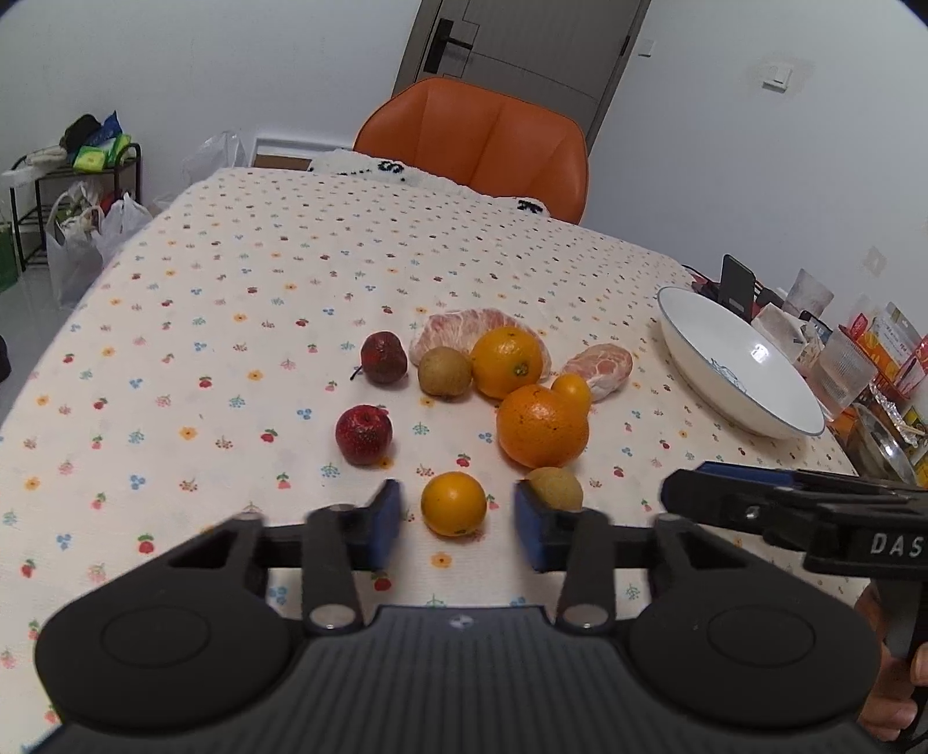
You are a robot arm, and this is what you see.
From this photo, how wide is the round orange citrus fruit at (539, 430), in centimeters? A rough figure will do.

Around 4cm across.

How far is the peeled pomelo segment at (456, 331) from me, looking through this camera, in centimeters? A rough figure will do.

Around 25cm.

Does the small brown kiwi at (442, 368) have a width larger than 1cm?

yep

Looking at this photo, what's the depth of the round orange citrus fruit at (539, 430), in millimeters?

187mm, roughly.

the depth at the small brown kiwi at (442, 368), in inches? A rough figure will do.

Roughly 9in.

